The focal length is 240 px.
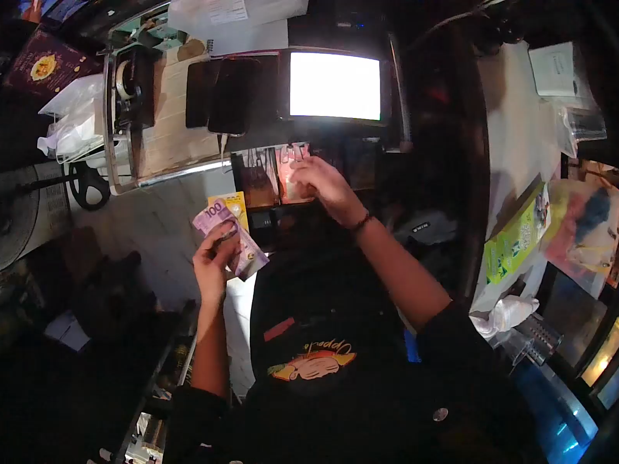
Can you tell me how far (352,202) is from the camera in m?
0.33

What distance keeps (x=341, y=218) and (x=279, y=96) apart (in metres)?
0.24

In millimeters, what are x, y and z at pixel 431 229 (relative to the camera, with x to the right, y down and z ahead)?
(391, -9, 688)

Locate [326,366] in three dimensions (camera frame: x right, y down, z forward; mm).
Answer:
(20, 156, 245)

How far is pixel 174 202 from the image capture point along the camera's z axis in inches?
42.72

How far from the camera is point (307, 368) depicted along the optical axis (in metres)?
0.25

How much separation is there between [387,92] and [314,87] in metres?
0.14

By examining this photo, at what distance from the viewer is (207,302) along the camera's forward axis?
0.35 metres

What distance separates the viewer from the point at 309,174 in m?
0.33

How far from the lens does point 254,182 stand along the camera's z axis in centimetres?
48.0

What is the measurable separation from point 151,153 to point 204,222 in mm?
259

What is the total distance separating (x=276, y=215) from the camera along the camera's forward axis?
0.51 m

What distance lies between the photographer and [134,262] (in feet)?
3.96

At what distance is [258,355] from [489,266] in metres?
0.51

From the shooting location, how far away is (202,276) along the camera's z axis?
0.35 m

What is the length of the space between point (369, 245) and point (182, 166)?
0.43 metres

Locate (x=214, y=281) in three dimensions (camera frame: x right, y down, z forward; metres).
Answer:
(-0.152, 0.080, 0.353)
